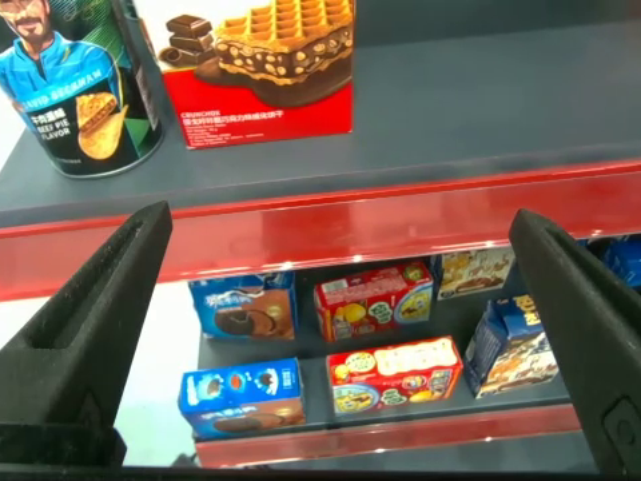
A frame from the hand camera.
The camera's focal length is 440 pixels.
distant one of point x=365, y=326, point x=548, y=158: point x=365, y=326
farther from viewpoint point x=566, y=341 vs point x=401, y=376: point x=401, y=376
point x=526, y=60 distance to camera: 291 millimeters
point x=586, y=217 distance to camera: 236 millimeters
point x=581, y=124 camera range: 240 millimeters
point x=401, y=376 to point x=548, y=158 dist: 324 millimeters
